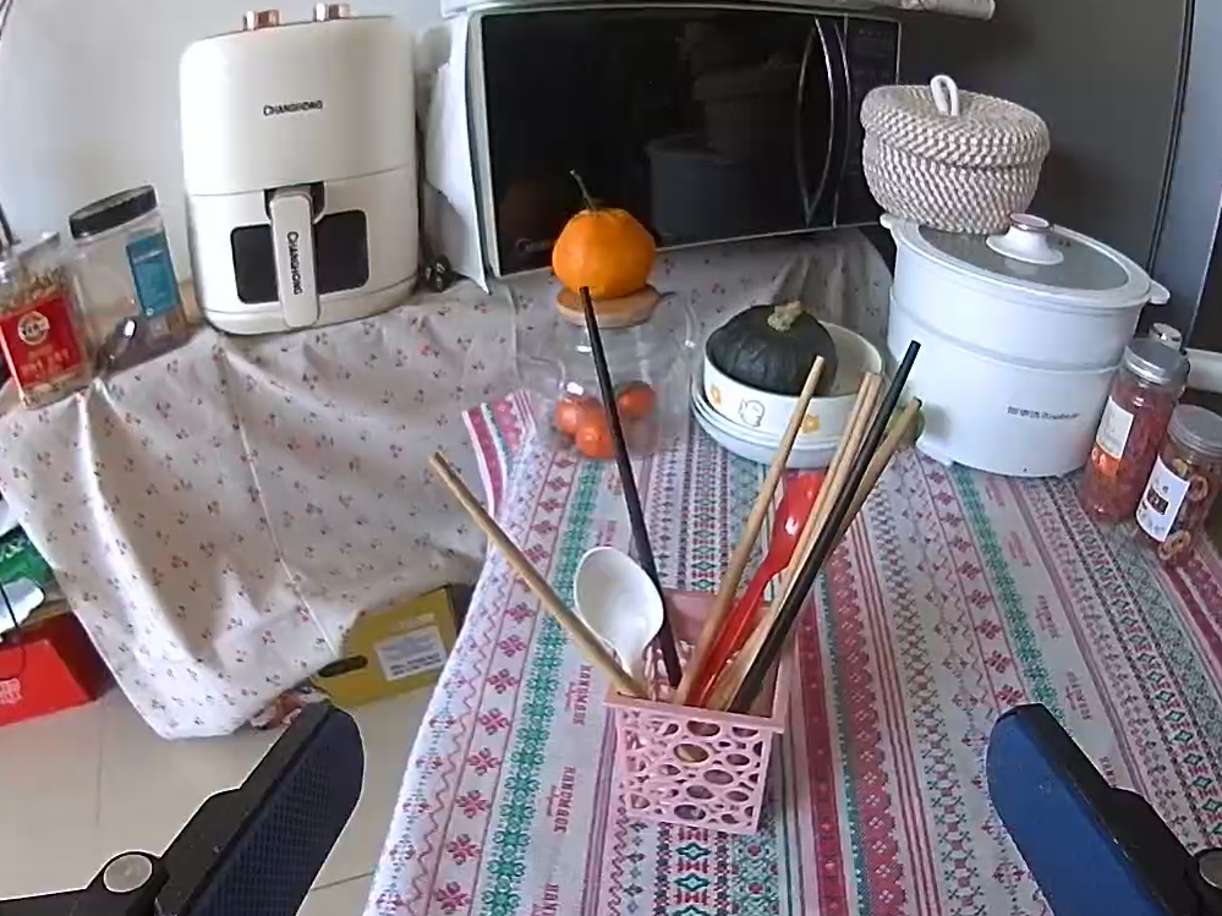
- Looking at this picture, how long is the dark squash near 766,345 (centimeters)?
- close to 10.6 cm
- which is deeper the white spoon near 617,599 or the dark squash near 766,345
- The dark squash is deeper.
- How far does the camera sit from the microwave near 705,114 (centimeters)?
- It's 65.9 cm away.
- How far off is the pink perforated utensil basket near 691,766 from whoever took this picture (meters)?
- Maybe 0.332 m.
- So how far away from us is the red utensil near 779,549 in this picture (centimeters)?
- Its depth is about 35.2 cm.
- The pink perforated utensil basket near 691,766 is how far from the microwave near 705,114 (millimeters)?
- About 591 mm, straight-line.
